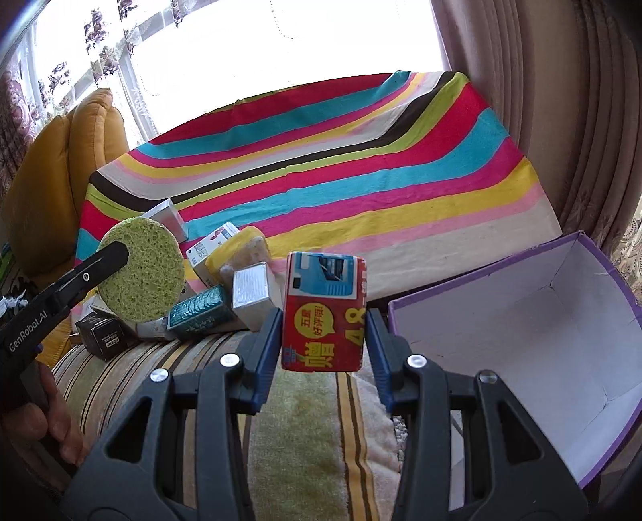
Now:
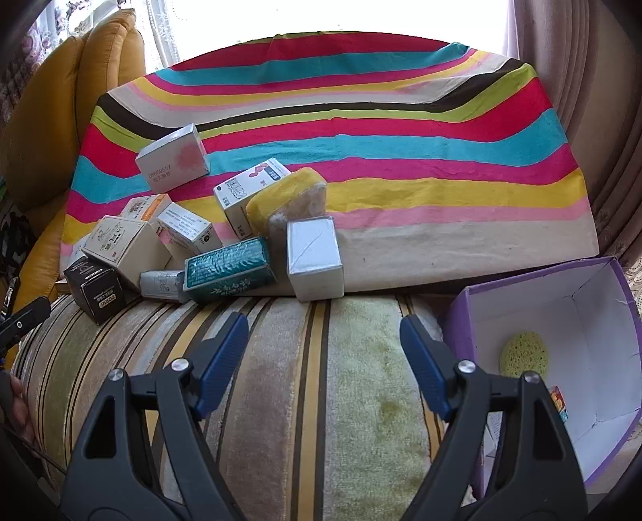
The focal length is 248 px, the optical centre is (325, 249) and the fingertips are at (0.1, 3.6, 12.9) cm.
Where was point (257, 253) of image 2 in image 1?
[216, 296]
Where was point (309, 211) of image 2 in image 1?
[254, 260]
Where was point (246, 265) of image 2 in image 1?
[209, 305]
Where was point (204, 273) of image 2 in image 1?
[181, 315]
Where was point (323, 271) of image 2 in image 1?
[255, 303]
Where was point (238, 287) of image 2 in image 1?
[206, 323]
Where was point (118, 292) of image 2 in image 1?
[121, 336]
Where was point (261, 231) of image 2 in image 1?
[219, 280]
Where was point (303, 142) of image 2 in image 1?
[260, 201]
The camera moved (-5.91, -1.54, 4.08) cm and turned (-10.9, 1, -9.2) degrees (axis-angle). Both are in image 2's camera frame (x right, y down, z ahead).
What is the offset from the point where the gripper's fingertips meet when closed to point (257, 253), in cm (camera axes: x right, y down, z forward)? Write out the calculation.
Match in image 1: (216, 296)
Lens distortion: too large to triangulate
Depth ≈ 17.0 cm
Right of the camera = (x − centre x) × depth ÷ focal length = (257 − 325) × 17.0 ÷ 248 = -4.7 cm
Down from the camera = (y − centre y) × depth ÷ focal length = (253 − 249) × 17.0 ÷ 248 = 0.3 cm
Offset = (right, down, depth) − fingertips = (-4.7, 0.3, 17.0) − (0.1, 3.6, 12.9) = (-4.8, -3.3, 4.1) cm
Between the fingers? no
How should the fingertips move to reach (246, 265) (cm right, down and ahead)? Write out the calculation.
Match in image 1: (209, 305)
Lens distortion: too large to triangulate
Depth ≈ 16.6 cm
Right of the camera ≈ -5.5 cm
Down from the camera ≈ 1.1 cm
Offset = (right, down, depth) − fingertips = (-5.5, 1.1, 16.6) − (0.1, 3.6, 12.9) = (-5.6, -2.5, 3.7) cm
Between the fingers? no
